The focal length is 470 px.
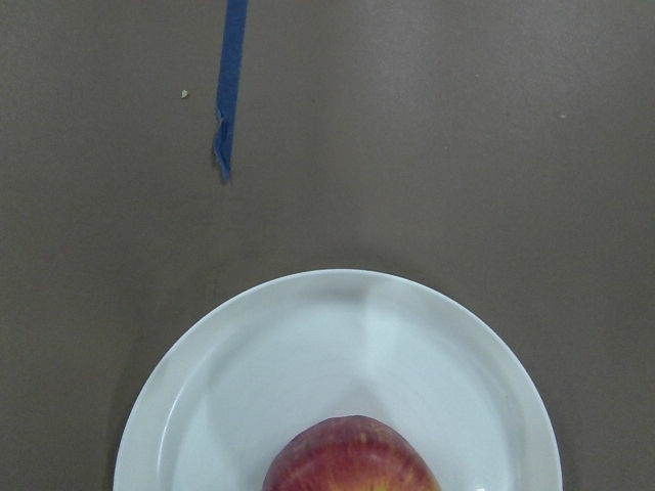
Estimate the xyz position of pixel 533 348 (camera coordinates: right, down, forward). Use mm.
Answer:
(95, 47, 219)

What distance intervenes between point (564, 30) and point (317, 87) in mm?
123

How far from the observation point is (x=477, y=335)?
20.3cm

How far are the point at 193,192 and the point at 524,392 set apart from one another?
171 mm

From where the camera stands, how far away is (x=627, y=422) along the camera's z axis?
0.713 feet

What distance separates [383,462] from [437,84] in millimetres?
168

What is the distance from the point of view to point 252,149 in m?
0.22

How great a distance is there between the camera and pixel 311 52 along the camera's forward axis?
0.23m

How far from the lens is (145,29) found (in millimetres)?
225

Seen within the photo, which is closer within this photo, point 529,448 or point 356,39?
point 529,448

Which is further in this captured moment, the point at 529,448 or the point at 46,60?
the point at 46,60

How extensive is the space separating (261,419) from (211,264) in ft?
0.24

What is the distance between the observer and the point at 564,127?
227mm

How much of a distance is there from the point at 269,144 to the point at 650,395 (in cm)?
21.2

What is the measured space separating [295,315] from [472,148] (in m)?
0.11

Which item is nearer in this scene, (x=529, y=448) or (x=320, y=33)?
(x=529, y=448)

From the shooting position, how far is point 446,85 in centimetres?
22.7

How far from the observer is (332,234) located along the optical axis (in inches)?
8.70

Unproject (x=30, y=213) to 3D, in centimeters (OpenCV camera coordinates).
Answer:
(-13.7, -1.6, 21.9)

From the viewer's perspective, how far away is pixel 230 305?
0.654 feet

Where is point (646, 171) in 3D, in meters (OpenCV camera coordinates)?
(0.152, -0.037, 0.226)
